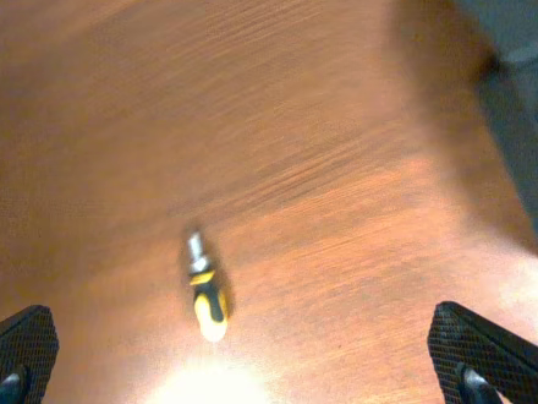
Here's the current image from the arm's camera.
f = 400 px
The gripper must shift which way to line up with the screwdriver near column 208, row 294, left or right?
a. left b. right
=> a. left
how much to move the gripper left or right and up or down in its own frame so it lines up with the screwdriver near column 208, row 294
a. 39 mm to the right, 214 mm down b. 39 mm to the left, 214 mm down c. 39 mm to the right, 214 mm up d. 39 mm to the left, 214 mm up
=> b. 39 mm to the left, 214 mm down
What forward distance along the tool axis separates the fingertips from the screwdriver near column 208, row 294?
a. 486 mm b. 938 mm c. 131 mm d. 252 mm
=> d. 252 mm
